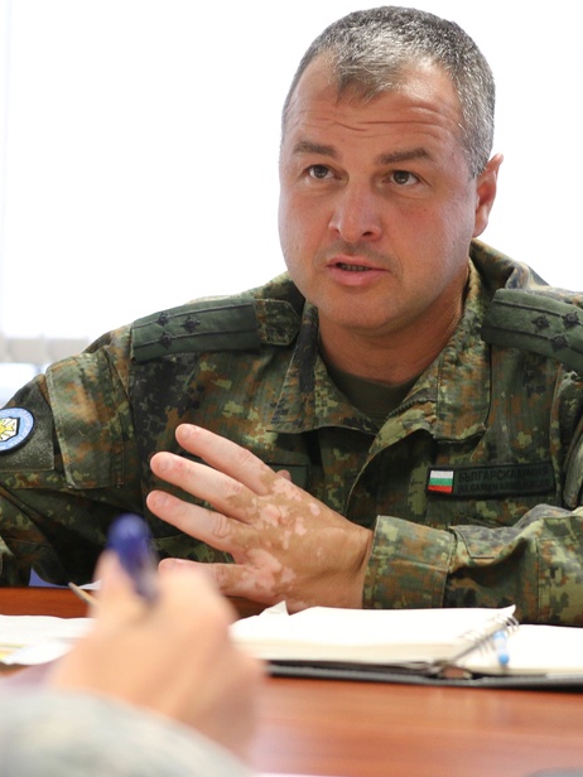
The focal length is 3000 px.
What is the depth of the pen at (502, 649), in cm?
184.7
